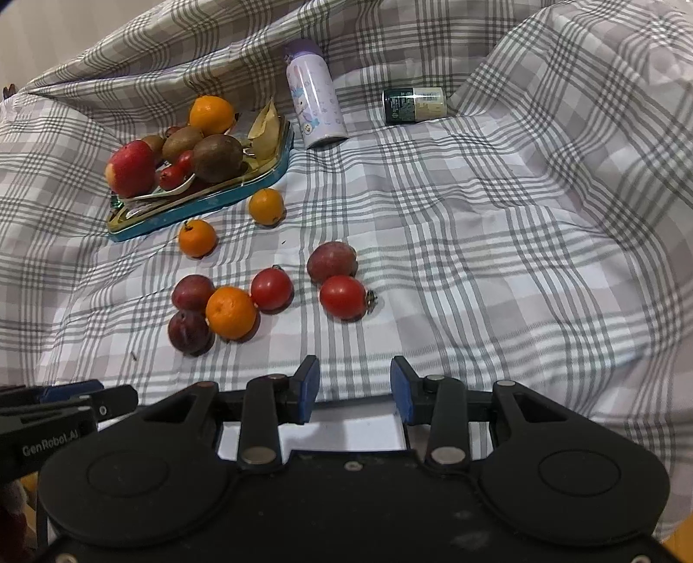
- the plum @ x=333, y=259 span across: 3 cm
- the plum @ x=333, y=259 actual length: 4 cm
- the grey-and-white plaid cloth @ x=520, y=233 z-depth: 27 cm
